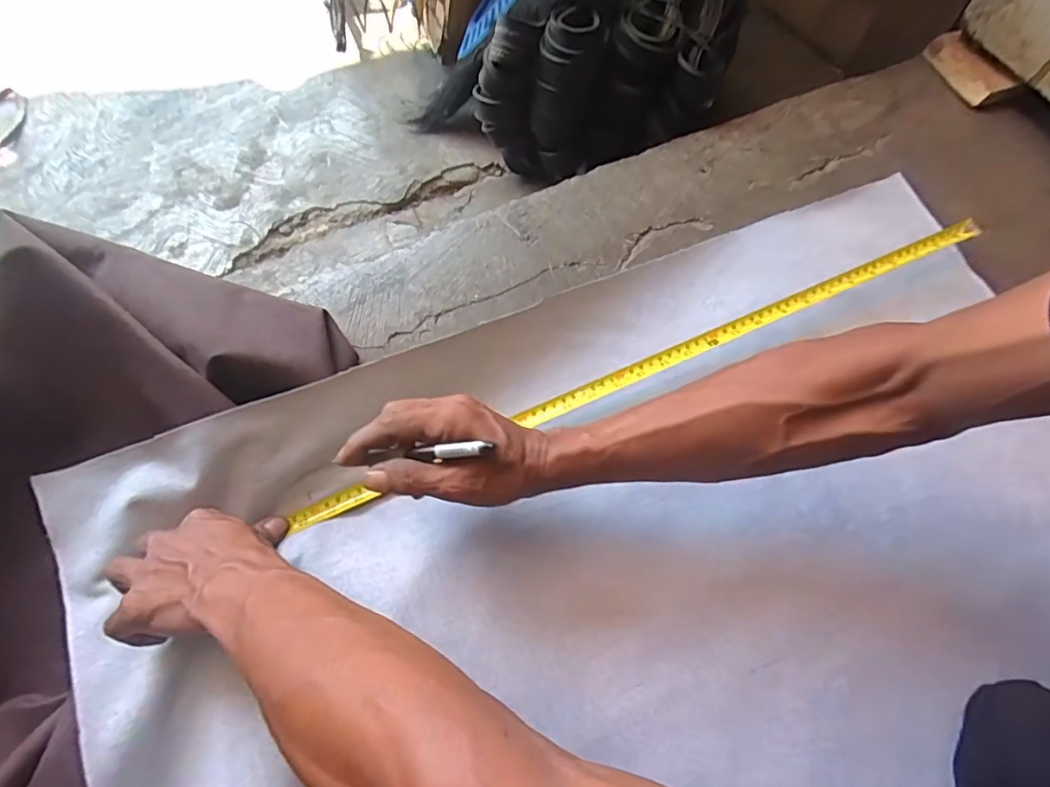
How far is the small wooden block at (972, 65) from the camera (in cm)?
65.8
